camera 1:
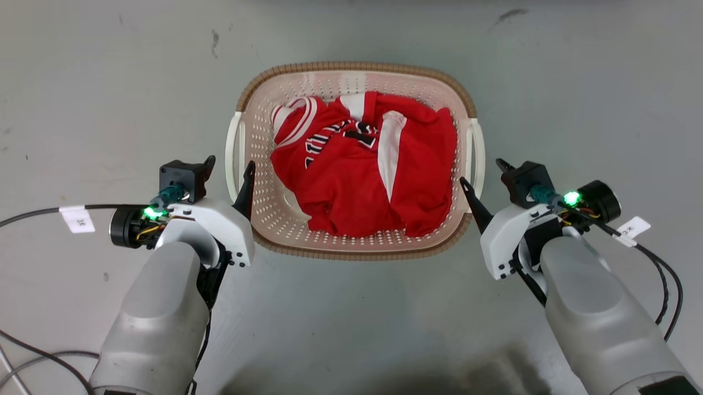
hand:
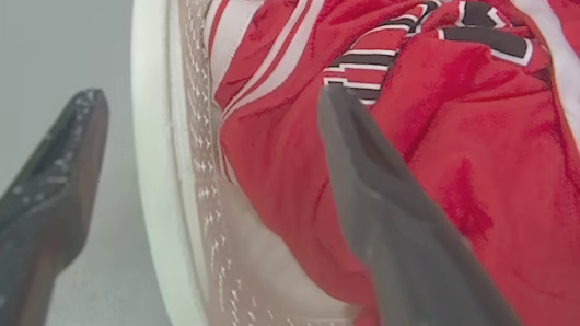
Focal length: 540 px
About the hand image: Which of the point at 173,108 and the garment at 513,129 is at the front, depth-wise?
the point at 173,108

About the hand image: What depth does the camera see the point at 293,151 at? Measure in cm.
approx. 27.2 centimetres

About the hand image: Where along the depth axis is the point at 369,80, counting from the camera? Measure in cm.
approx. 26.6 centimetres

